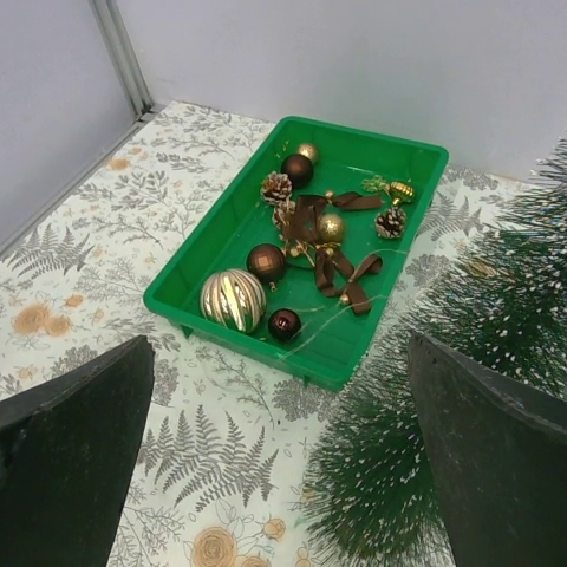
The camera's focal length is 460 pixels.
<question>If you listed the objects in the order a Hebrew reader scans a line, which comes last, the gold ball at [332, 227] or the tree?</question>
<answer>the gold ball</answer>
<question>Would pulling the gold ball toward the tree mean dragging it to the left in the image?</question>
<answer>no</answer>
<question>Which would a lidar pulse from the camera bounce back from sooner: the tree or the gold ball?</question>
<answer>the tree</answer>
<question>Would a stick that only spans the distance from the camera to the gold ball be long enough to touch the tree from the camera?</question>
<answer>yes</answer>
